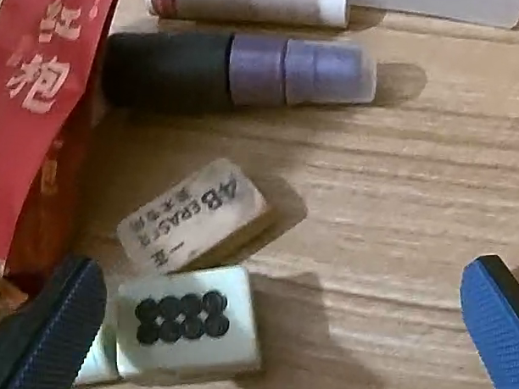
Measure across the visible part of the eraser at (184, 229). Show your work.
Physical size: about 4.0 cm
Opposite edges: (133, 263), (253, 185)
Size in the image = sqrt((253 - 133)^2 + (263 - 185)^2) = 143 px
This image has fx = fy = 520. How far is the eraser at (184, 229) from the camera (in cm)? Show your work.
Depth = focal length * physical size / size in the image = 520 * 4.0 / 143 = 14.5 cm
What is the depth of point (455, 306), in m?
0.125
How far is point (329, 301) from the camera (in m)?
0.132
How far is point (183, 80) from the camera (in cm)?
16.5
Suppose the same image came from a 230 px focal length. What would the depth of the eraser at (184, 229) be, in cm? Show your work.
Depth = focal length * physical size / size in the image = 230 * 4.0 / 143 = 6.4 cm
